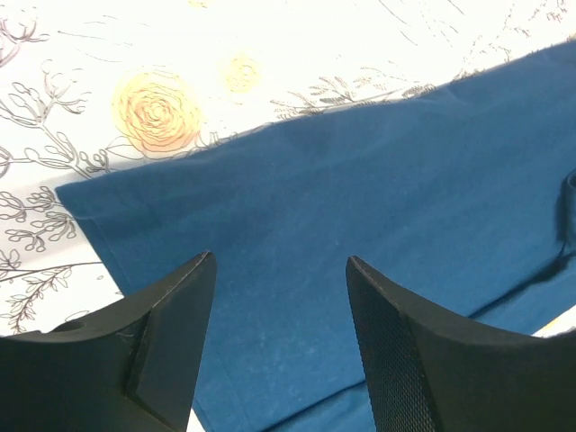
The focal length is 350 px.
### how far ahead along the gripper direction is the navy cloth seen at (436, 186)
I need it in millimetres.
Approximately 96mm.

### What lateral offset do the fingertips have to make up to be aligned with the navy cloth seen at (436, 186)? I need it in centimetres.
Something like 11.1cm right.

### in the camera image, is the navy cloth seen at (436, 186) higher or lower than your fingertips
The navy cloth seen at (436, 186) is higher in the camera image.

